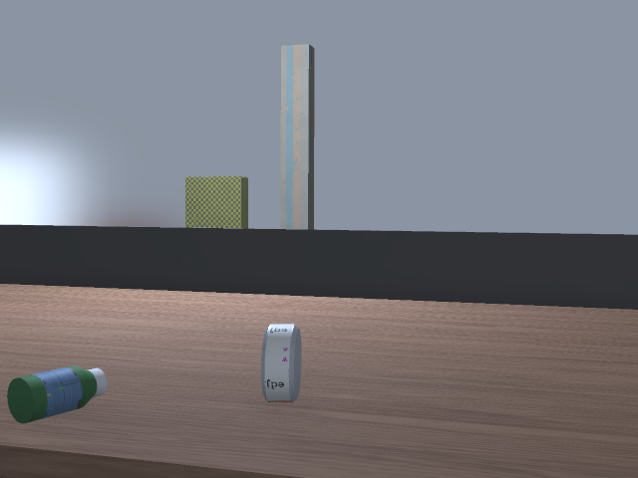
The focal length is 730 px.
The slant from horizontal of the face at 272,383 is 71°.
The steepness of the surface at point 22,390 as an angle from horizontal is 90°.
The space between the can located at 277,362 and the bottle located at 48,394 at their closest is 16.8 centimeters.
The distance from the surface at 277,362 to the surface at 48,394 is 22.9 centimeters.
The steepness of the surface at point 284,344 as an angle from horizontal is 49°.
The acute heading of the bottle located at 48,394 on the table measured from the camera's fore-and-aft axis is 35°.
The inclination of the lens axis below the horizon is 3°.
